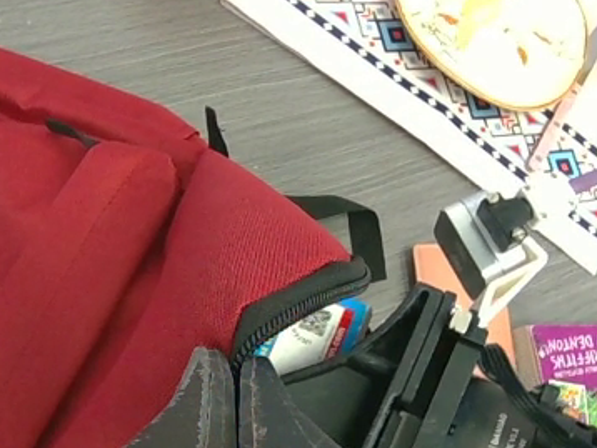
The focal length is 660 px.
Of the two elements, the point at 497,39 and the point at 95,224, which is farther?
the point at 497,39

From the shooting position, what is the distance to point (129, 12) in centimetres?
51.8

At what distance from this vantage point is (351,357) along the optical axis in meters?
0.265

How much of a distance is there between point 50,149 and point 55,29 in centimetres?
14.5

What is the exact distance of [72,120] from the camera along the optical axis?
396mm

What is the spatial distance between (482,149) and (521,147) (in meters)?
0.042

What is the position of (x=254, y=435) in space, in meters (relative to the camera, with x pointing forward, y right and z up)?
(0.092, -0.006, -0.031)

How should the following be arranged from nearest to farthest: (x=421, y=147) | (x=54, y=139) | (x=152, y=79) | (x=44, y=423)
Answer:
(x=44, y=423)
(x=54, y=139)
(x=152, y=79)
(x=421, y=147)

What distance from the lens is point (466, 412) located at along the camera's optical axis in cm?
25.6

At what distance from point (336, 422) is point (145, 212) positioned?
159mm

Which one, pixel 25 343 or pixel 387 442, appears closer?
pixel 387 442

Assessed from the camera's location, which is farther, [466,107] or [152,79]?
[466,107]

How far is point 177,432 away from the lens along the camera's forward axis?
92mm

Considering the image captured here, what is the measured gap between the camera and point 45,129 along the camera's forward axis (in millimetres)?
396

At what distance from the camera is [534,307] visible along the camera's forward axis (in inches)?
21.55

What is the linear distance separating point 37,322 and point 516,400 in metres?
0.230

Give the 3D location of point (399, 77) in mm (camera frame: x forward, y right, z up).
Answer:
(582, 85, 124)

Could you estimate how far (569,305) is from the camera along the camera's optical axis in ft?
1.839

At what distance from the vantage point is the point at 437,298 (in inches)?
10.45

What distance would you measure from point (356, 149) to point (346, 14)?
5.03 inches

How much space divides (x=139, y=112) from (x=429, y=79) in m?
0.293

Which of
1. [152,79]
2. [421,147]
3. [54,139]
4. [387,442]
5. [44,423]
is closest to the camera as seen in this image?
[387,442]

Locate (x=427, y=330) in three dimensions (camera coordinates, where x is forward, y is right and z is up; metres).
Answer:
(0.260, 0.051, -0.042)
